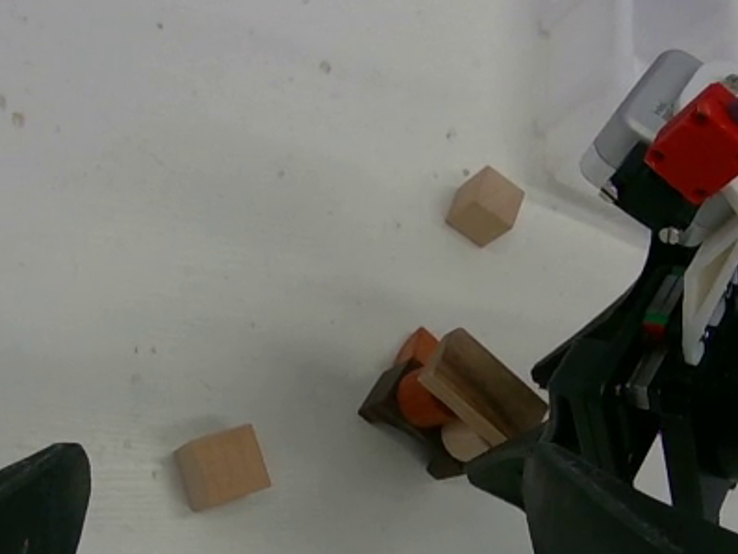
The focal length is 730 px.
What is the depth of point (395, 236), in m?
0.426
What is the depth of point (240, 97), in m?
0.401
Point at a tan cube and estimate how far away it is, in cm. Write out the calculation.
Pixel: (484, 206)
Opposite edges: (466, 234), (506, 178)
Apparent size = sqrt((506 - 466)**2 + (234 - 178)**2) = 69 px
Physical size ~ 4.0 cm
Depth = focal length * physical size / apparent size = 730 * 4.0 / 69 = 42.3 cm
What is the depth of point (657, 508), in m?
0.103
